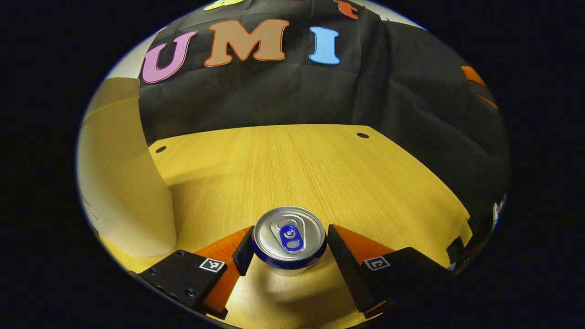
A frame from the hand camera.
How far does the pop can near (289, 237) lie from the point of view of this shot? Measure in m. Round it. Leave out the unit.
0.10

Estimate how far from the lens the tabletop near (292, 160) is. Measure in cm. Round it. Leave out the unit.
38

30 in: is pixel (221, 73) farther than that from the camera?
no

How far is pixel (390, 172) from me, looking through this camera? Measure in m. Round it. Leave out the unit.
0.37

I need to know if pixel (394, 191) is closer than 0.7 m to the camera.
yes

